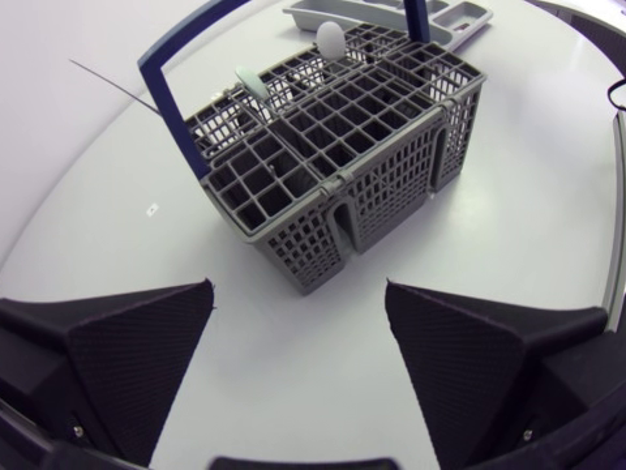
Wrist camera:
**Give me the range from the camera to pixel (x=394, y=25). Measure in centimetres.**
42.4 cm.

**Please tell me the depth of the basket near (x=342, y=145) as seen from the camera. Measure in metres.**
0.173 m.

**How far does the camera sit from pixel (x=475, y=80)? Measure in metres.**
0.176 m.

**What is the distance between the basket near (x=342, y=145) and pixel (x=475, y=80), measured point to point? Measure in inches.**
4.8 in.

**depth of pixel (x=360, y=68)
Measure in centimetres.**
20.2 cm.

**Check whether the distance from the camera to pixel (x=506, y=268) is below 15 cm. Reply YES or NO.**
NO.

